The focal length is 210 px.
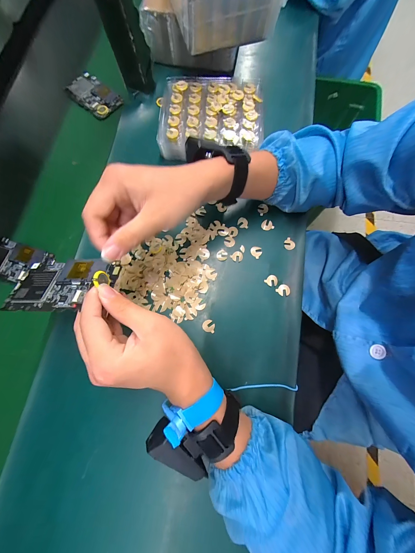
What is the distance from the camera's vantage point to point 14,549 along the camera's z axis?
0.241m

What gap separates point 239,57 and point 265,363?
0.589 metres

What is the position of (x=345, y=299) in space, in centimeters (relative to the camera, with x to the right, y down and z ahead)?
(24.0, 4.1, 36.9)

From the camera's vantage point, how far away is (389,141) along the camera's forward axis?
23.8 cm

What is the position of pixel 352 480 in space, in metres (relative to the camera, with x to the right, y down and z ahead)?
(0.586, 0.829, 0.863)

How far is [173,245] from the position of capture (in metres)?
0.342

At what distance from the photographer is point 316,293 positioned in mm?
464

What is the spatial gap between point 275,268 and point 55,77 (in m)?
1.009

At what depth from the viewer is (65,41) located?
64.0 centimetres

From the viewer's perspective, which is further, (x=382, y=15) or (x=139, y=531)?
(x=382, y=15)

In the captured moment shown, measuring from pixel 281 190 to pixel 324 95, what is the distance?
58.2 cm

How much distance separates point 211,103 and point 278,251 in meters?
0.279

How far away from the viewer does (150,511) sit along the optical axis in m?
0.288

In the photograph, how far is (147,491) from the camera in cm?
29.7

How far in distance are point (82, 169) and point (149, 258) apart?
41.0cm

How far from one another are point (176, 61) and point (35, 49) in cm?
59.5

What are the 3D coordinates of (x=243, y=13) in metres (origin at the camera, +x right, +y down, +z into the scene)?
(0.052, -0.375, 0.303)

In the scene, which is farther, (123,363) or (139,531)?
(139,531)

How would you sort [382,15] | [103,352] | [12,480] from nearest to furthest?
1. [103,352]
2. [12,480]
3. [382,15]

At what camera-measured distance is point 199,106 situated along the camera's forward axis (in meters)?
0.365

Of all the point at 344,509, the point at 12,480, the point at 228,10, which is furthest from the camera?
the point at 228,10

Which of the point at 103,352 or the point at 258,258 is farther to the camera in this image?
the point at 258,258

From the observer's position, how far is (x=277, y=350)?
308 mm
